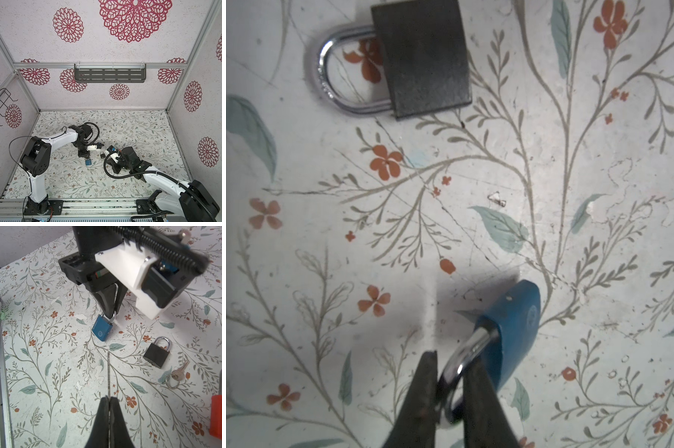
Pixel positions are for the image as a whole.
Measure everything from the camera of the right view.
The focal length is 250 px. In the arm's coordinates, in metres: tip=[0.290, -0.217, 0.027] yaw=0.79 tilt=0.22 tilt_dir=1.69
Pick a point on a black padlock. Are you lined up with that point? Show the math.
Black padlock: at (423, 58)
Going straight down, the gripper lands at: (440, 315)
Error right in the picture ~ -0.005 m
Error up in the picture ~ 0.100 m
Picture right, in the arm's axes = (cos(yaw), sin(yaw)) = (cos(0.79), sin(0.79)) = (0.704, 0.710)
Picture up, in the arm's axes = (-sin(yaw), cos(yaw)) = (-0.710, 0.704)
Move = error right * picture right + error up * picture up = -0.005 * (0.704, 0.710) + 0.100 * (-0.710, 0.704) = (-0.075, 0.067) m
Target = tip + move = (0.290, -0.217) + (-0.075, 0.067) = (0.215, -0.150) m
Distance to move = sqrt((-0.075)**2 + 0.067**2) = 0.101 m
Lined up (within 0.02 m)? 0.101 >= 0.02, so no
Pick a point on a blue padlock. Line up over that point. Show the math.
Blue padlock: at (513, 329)
Going straight down, the gripper lands at: (440, 315)
Error right in the picture ~ 0.026 m
Error up in the picture ~ 0.009 m, after correcting for the viewing angle (in raw pixels, the point is below the landing spot)
Picture right, in the arm's axes = (cos(yaw), sin(yaw)) = (cos(0.79), sin(0.79)) = (0.704, 0.710)
Picture up, in the arm's axes = (-sin(yaw), cos(yaw)) = (-0.710, 0.704)
Move = error right * picture right + error up * picture up = 0.026 * (0.704, 0.710) + 0.009 * (-0.710, 0.704) = (0.012, 0.025) m
Target = tip + move = (0.290, -0.217) + (0.012, 0.025) = (0.302, -0.192) m
Distance to move = sqrt(0.012**2 + 0.025**2) = 0.028 m
Already lined up (within 0.02 m)? 0.028 >= 0.02, so no
